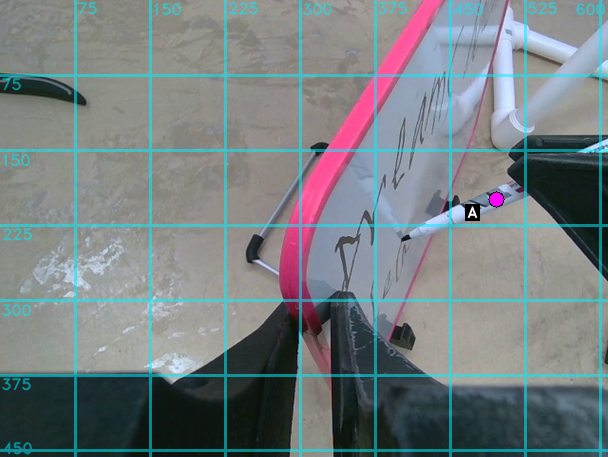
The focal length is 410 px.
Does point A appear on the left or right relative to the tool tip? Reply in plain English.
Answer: Point A lies to the gripper's right.
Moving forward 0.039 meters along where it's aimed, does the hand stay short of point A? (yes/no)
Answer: Yes
